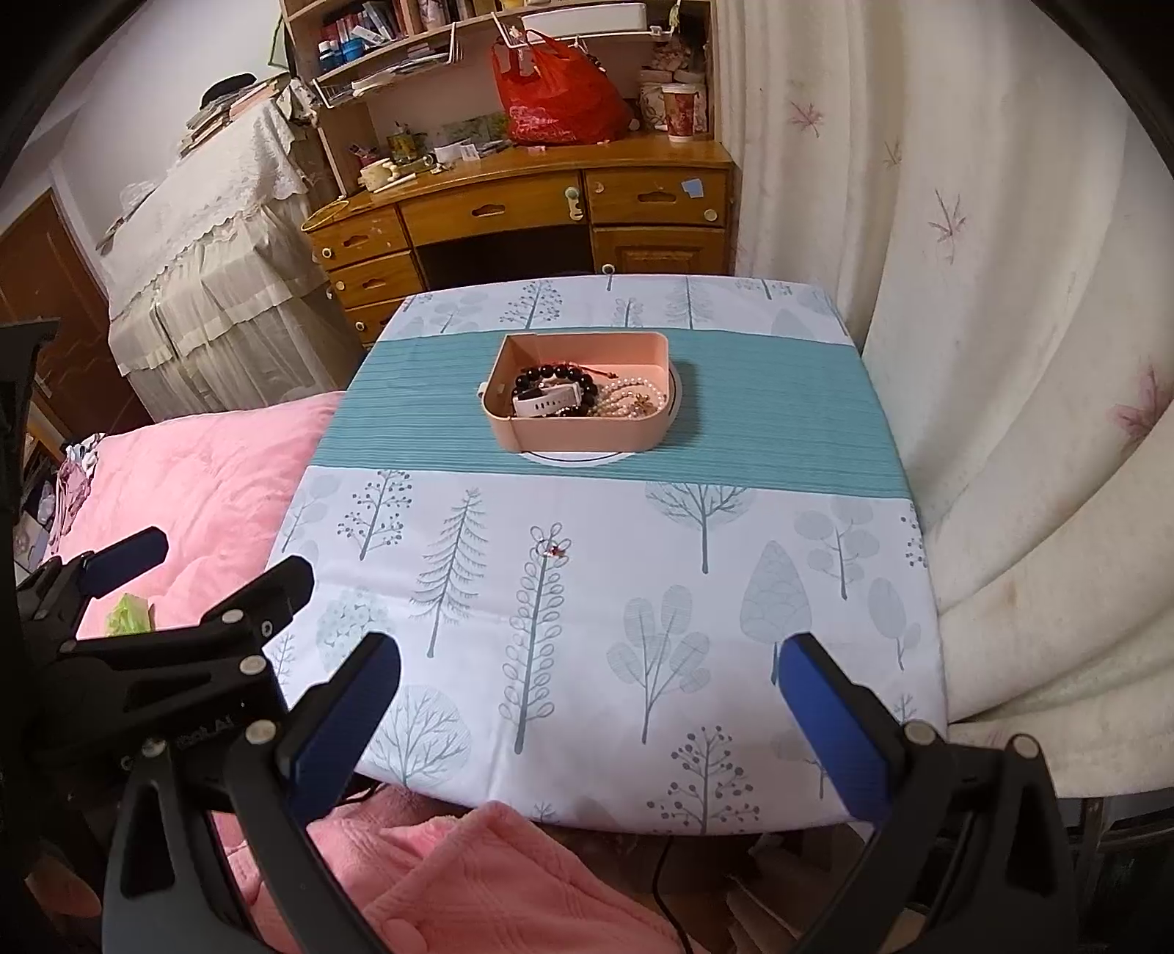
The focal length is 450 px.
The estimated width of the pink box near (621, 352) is 19.3 centimetres.
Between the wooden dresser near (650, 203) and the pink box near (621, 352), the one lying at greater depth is the wooden dresser.
